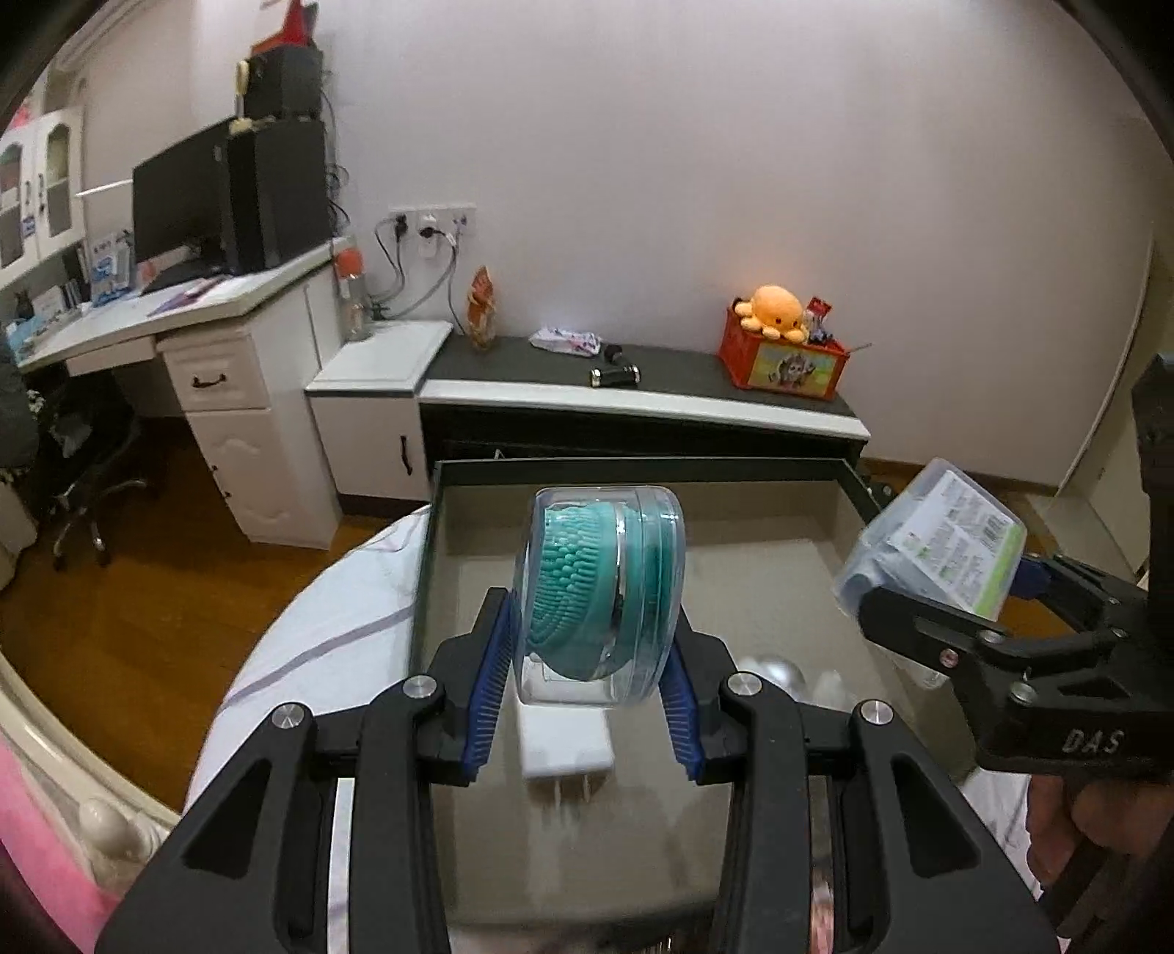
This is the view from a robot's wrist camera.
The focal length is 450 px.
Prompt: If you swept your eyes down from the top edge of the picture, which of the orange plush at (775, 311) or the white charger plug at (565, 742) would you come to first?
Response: the orange plush

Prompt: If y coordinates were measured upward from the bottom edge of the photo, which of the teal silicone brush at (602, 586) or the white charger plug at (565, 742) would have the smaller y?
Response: the white charger plug

